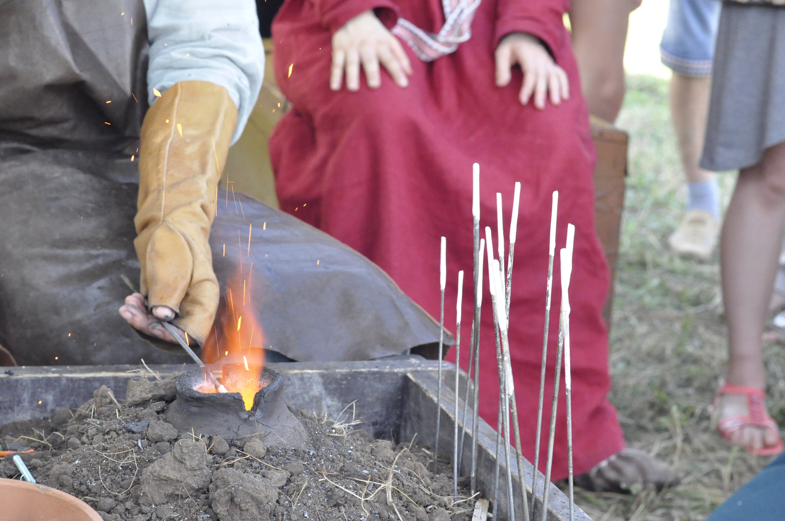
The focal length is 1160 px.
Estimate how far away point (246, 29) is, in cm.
143.1
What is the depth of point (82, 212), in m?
1.357
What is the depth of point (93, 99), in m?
1.408
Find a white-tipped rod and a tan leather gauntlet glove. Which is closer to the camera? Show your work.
White-tipped rod: pixel (476, 274), depth ≈ 108.2 cm
Tan leather gauntlet glove: pixel (183, 199), depth ≈ 128.2 cm
Depths: 108.2 < 128.2
Closer: white-tipped rod
